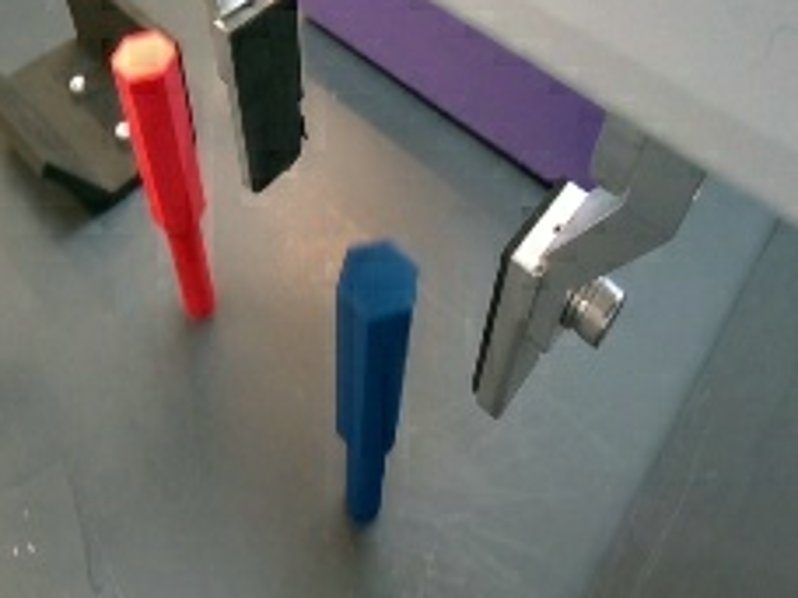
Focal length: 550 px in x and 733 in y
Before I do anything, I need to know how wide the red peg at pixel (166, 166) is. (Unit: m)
0.020m
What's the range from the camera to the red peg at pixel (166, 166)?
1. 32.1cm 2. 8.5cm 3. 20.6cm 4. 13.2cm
3
